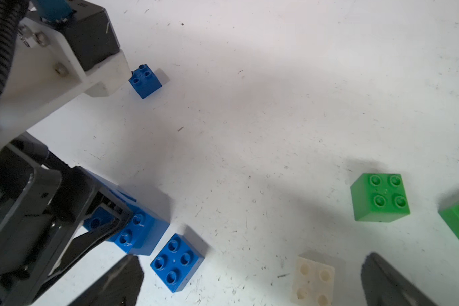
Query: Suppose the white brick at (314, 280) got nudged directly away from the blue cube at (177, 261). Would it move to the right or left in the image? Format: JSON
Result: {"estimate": "right"}
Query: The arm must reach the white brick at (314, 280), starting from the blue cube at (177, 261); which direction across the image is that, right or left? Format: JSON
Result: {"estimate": "right"}
